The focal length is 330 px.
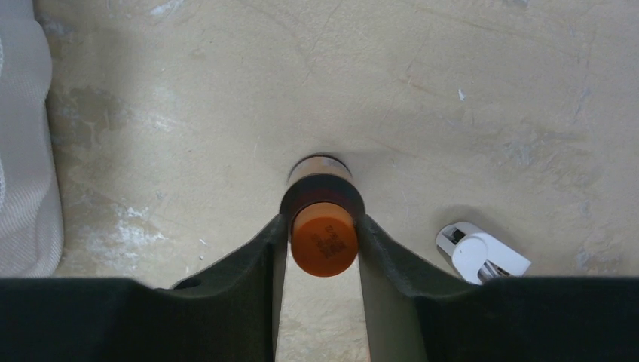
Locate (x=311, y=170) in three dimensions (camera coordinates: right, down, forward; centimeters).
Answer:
(-0.8, -0.9, 17.6)

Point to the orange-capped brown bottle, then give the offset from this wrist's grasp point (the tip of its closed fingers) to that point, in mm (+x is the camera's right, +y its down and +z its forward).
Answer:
[322, 234], offset (1, 4, -19)

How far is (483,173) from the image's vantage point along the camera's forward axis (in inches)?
9.36

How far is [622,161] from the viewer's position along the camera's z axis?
24.5cm

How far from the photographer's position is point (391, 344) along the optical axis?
0.083 m

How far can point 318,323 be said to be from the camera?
0.259m

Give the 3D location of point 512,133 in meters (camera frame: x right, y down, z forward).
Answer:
(0.133, -0.038, 0.232)

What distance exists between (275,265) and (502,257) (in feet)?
0.595

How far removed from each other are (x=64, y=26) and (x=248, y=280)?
211 mm

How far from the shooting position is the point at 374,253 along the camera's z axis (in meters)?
0.106

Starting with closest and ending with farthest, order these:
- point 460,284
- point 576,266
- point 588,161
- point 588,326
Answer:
point 588,326, point 460,284, point 588,161, point 576,266

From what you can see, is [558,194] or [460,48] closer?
[460,48]

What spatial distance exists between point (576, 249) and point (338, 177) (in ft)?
0.744

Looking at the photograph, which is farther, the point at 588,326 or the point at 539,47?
the point at 539,47

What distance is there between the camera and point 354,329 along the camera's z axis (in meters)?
0.263

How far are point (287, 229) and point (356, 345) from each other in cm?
17.3

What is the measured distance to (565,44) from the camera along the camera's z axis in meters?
0.219

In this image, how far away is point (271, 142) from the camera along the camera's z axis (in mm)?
220
